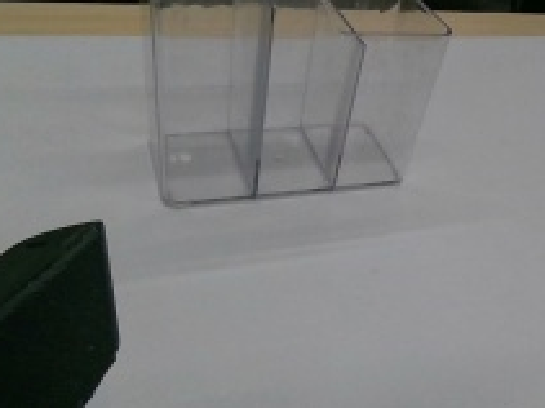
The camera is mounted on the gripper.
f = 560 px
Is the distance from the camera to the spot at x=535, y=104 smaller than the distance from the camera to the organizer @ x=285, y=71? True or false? False.
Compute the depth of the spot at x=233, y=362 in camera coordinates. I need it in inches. Approx. 8.2in.
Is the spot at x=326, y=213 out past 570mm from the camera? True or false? False.
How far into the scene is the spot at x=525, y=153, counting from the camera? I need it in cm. Approx. 33.4cm.
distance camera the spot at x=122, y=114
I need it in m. Approx. 0.322m.
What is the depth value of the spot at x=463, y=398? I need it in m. Approx. 0.203m.
